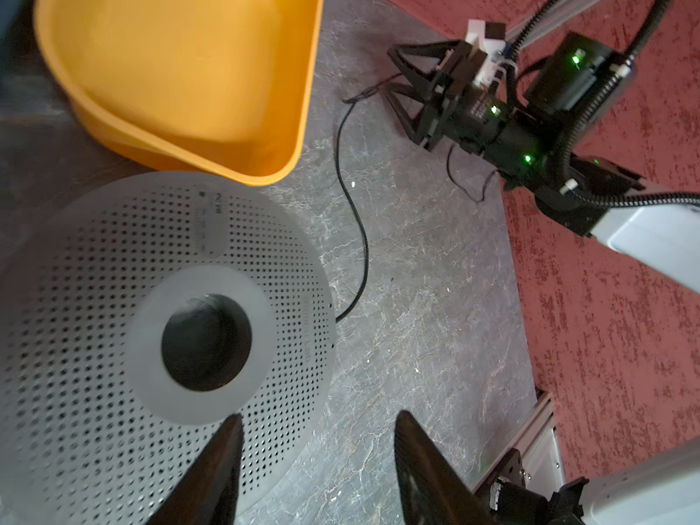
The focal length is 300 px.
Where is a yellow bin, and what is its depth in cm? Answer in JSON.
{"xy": [186, 79], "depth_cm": 25.6}
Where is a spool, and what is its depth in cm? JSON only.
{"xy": [157, 318], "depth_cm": 16.6}
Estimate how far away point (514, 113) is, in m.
0.321
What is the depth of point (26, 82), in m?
0.194
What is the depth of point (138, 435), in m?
0.154
